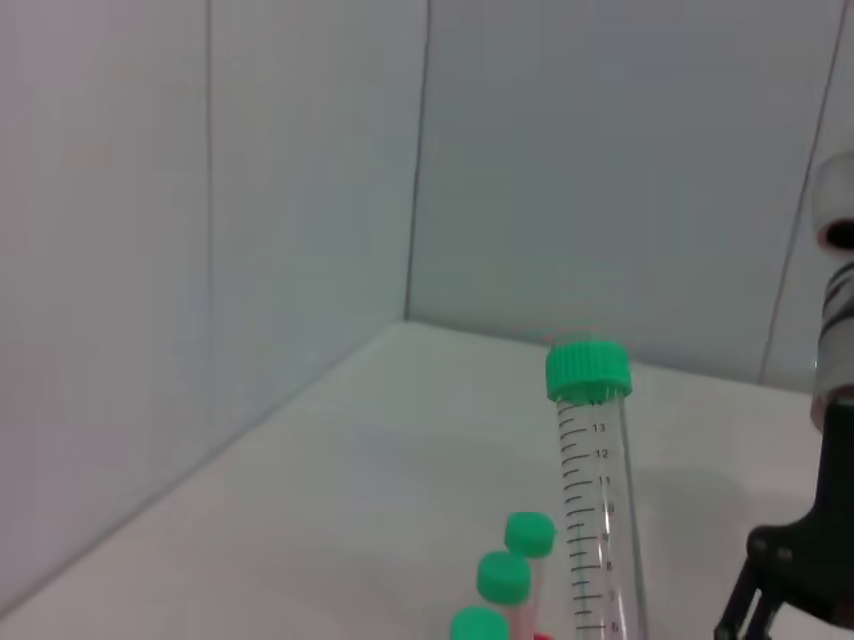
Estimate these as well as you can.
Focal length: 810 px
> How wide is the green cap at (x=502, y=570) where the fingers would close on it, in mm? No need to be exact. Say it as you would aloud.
twenty millimetres
